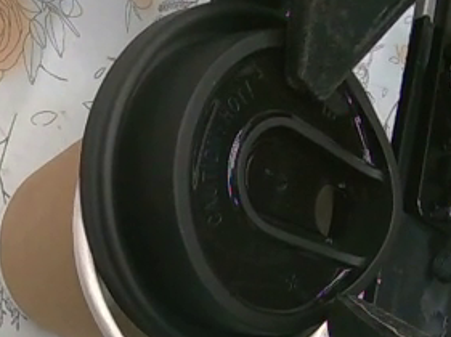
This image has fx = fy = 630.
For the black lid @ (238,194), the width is 3 inches.
